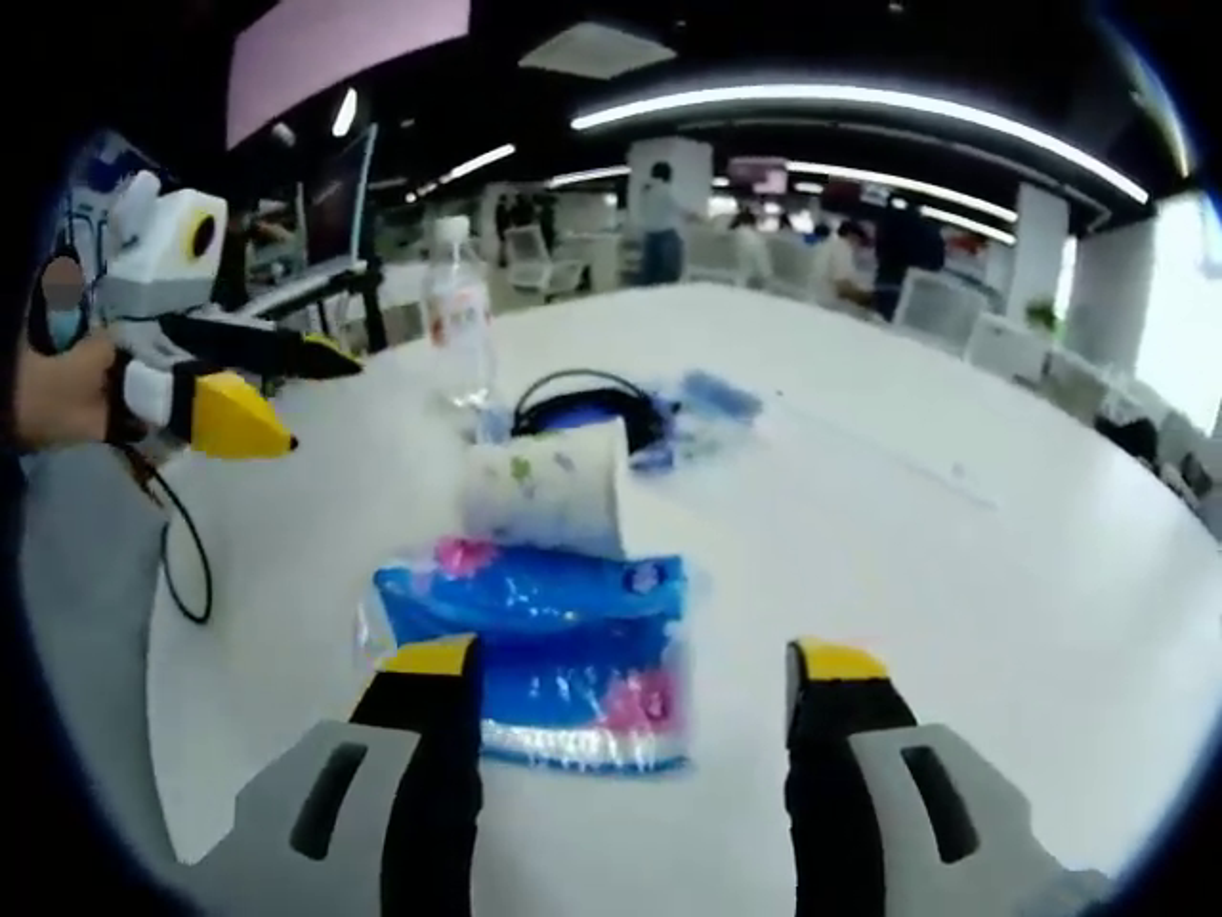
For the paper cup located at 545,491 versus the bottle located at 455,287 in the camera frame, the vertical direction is down.
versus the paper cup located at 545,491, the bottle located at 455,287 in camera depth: farther
